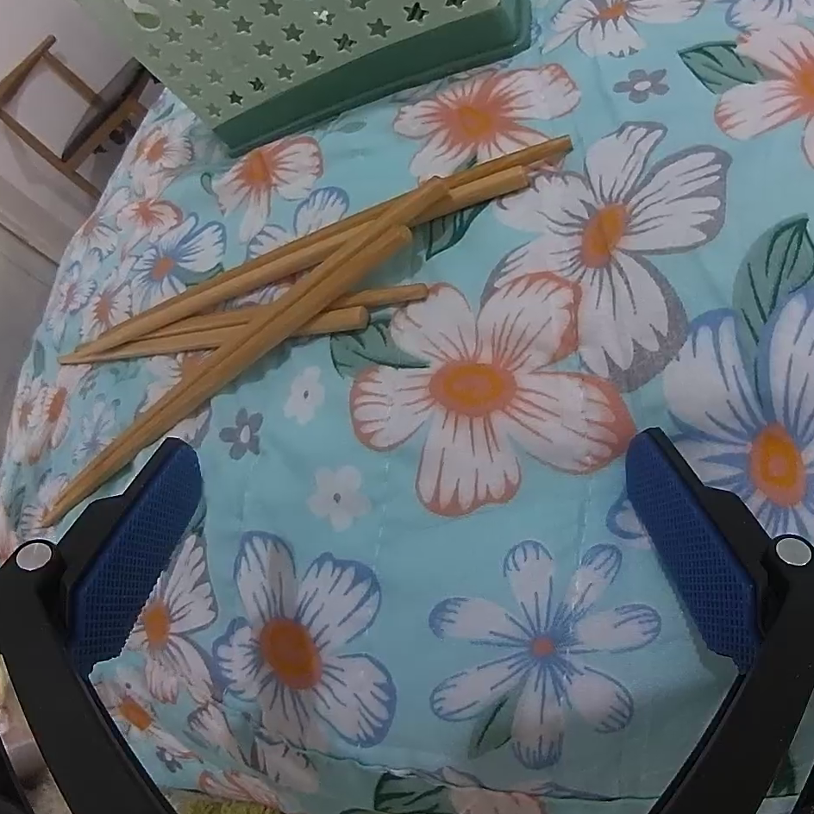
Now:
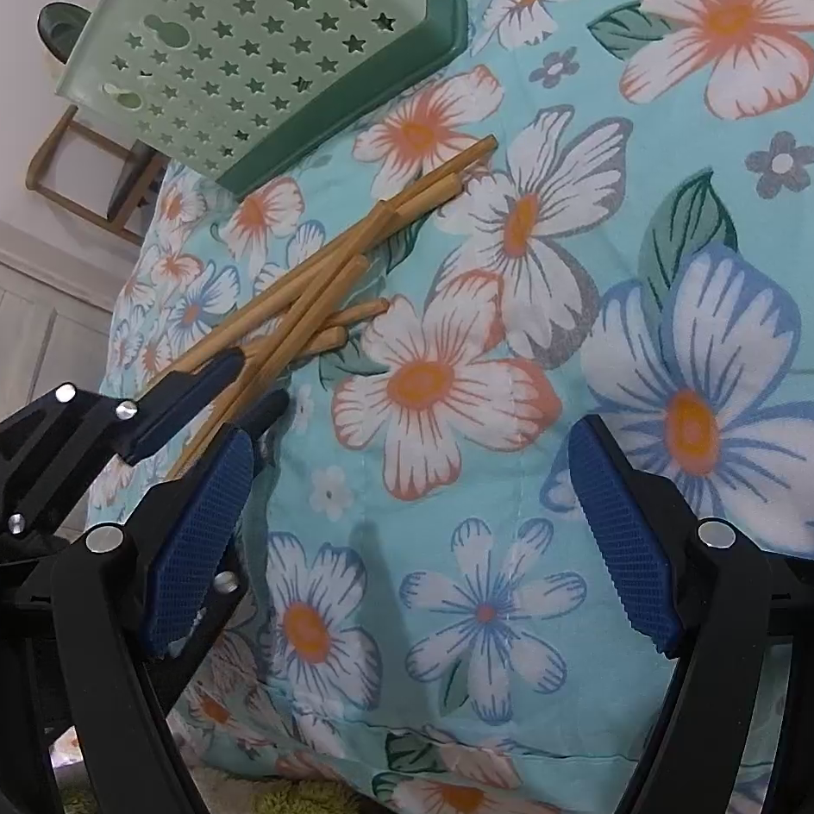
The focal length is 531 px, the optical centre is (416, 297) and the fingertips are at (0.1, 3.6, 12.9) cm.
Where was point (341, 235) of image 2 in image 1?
[375, 207]
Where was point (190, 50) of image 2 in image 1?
out of view
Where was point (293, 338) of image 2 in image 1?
[297, 311]
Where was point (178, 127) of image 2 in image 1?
[192, 60]
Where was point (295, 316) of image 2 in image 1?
[305, 286]
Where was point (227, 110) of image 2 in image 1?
[252, 53]
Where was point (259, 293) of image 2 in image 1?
[258, 256]
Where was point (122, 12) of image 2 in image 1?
out of view
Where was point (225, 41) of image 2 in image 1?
out of view
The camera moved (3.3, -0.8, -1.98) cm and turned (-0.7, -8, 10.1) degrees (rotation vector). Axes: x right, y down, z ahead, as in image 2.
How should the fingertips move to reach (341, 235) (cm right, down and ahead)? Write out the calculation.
Match in image 1: (375, 207)
Lens distortion: small
Corrected for the turn = (375, 207) rotated by (0.7, 8, -10.1) degrees = (433, 203)
Shift in x = 433 − 341 = 92 px
Pixels from centre = 433 − 416 = 17 px
Depth = (focal length × move right − pixels from centre × move ahead) ÷ shift = (531 × 3.3 − 17 × (-1.98)) ÷ 92 = (1752.3 − (-33.66)) ÷ 92 = 1785.96 ÷ 92 = 19.4 cm
Right of the camera = (x − centre x) × depth ÷ focal length = (341 − 416) × 19.4 ÷ 531 = -2.7 cm
Down from the camera = (y − centre y) × depth ÷ focal length = (235 − 297) × 19.4 ÷ 531 = -2.3 cm
Offset = (right, down, depth) − fingertips = (-2.7, -2.3, 19.4) − (0.1, 3.6, 12.9) = (-2.8, -5.9, 6.5) cm
Between the fingers? no
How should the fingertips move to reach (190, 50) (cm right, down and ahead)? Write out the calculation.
Match in image 1: out of view, so can't triangulate
Depth ≈ 21.2 cm
Right of the camera ≈ -10.5 cm
Down from the camera ≈ -11.5 cm
Offset = (right, down, depth) − fingertips = (-10.5, -11.5, 21.2) − (0.1, 3.6, 12.9) = (-10.6, -15.1, 8.3) cm
Between the fingers? no
